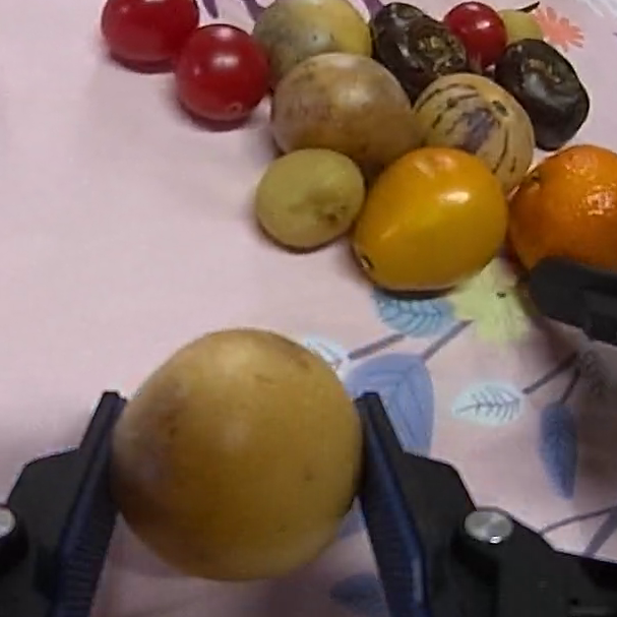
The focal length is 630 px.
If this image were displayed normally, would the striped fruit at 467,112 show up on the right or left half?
right
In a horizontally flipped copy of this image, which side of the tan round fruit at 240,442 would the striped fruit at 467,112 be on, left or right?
left
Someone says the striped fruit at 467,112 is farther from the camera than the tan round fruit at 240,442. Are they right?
yes
